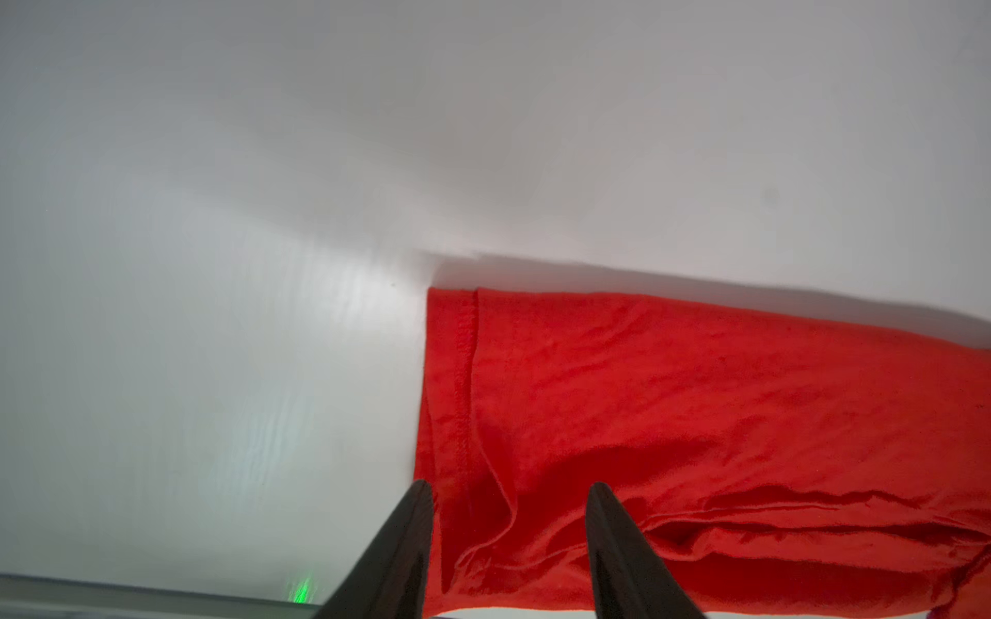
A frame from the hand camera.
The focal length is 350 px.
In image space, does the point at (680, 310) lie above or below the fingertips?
above
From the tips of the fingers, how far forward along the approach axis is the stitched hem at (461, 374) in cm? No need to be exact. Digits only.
6
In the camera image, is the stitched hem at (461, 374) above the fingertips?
yes
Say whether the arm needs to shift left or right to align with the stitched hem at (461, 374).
left
